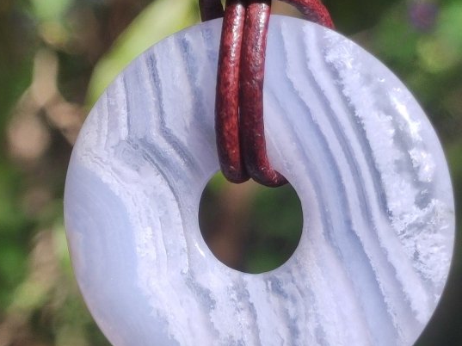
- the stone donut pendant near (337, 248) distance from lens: 10 centimeters
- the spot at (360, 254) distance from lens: 10 centimeters
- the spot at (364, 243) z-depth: 10 centimeters
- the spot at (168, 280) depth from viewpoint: 10 centimeters
